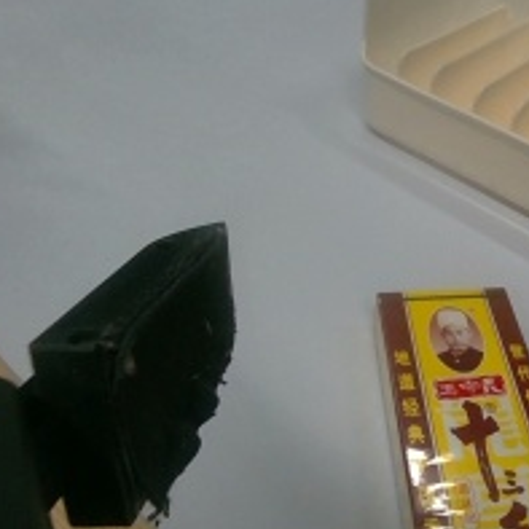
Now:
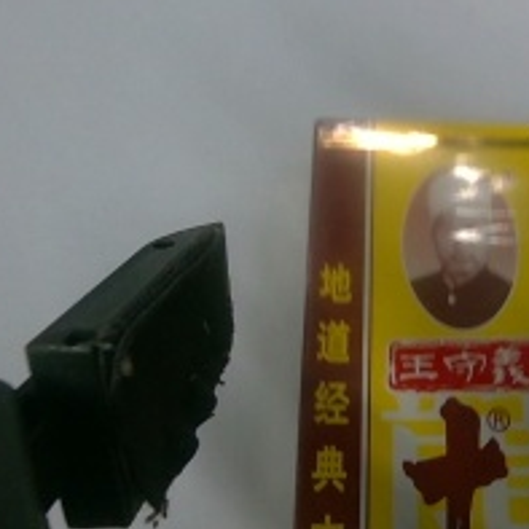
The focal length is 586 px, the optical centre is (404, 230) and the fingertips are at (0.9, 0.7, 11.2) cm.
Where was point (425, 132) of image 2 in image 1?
[430, 293]
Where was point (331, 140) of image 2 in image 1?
[386, 300]
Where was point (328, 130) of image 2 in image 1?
[383, 296]
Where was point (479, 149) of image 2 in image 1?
[455, 299]
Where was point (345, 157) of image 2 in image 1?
[394, 305]
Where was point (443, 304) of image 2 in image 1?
[454, 363]
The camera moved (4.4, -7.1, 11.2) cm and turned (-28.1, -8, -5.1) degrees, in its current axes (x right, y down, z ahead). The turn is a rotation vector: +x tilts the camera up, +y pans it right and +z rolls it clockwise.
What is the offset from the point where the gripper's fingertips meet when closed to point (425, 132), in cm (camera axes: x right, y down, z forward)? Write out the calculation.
In image 1: (430, 293)
Lens distortion: small
Without the rotation = (430, 293) rotated by (28.1, 8, 5.1) degrees = (527, -2)
Disparity in y = -2 − 132 = -134 px
Pixels from centre = -2 − 230 = -232 px
Depth = (focal length × move down − pixels from centre × move ahead) ÷ disparity = (586 × (-7.1) − (-232) × 11.2) ÷ (-134) = (-4160.6 − (-2598.4)) ÷ (-134) = -1562.2 ÷ (-134) = 11.7 cm
Right of the camera = (x − centre x) × depth ÷ focal length = (425 − 404) × 11.7 ÷ 586 = 0.4 cm
Down from the camera = (y − centre y) × depth ÷ focal length = (132 − 230) × 11.7 ÷ 586 = -2.0 cm
From the fingertips = (right, down, depth) − fingertips = (0.4, -2.0, 11.7) − (0.9, 0.7, 11.2) = (-0.5, -2.7, 0.5) cm
Is that point where the fingertips would close? no
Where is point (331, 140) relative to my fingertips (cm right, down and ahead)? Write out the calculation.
In image 1: (386, 300)
Lens distortion: small
Without the rotation = (386, 300) rotated by (28.1, 8, 5.1) degrees = (478, 3)
Disparity in x = 478 − 331 = 147 px
Pixels from centre = 478 − 404 = 74 px
Depth = (focal length × move right − pixels from centre × move ahead) ÷ disparity = (586 × 4.4 − 74 × 11.2) ÷ 147 = (2578.4 − 828.8) ÷ 147 = 1749.6 ÷ 147 = 11.9 cm
Right of the camera = (x − centre x) × depth ÷ focal length = (331 − 404) × 11.9 ÷ 586 = -1.5 cm
Down from the camera = (y − centre y) × depth ÷ focal length = (140 − 230) × 11.9 ÷ 586 = -1.8 cm
From the fingertips = (right, down, depth) − fingertips = (-1.5, -1.8, 11.9) − (0.9, 0.7, 11.2) = (-2.4, -2.5, 0.7) cm
Is that point where the fingertips would close? no
